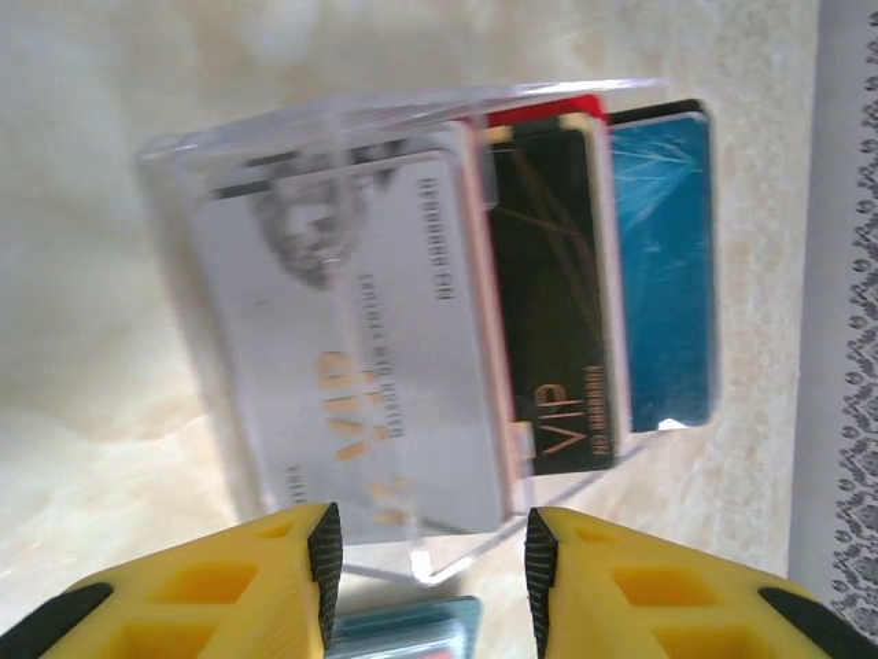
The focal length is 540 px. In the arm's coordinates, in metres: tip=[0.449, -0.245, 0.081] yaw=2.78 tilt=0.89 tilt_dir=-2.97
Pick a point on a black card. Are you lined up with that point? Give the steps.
Black card: at (543, 216)
Going straight down, the gripper lands at: (283, 471)
Error right in the picture ≈ 0.041 m
Error up in the picture ≈ 0.061 m
Picture right, in the arm's axes = (cos(yaw), sin(yaw)) = (cos(2.78), sin(2.78)) = (-0.935, 0.354)
Picture up, in the arm's axes = (-sin(yaw), cos(yaw)) = (-0.354, -0.935)
Move = error right × picture right + error up × picture up = 0.041 × (-0.935, 0.354) + 0.061 × (-0.354, -0.935) = (-0.060, -0.043) m
Goal = tip + move = (0.449, -0.245) + (-0.060, -0.043) = (0.389, -0.288) m
Distance to move = √((-0.060)² + (-0.043)²) = 0.074 m
Lined up (within 0.02 m)? 0.074 ≥ 0.02, so no
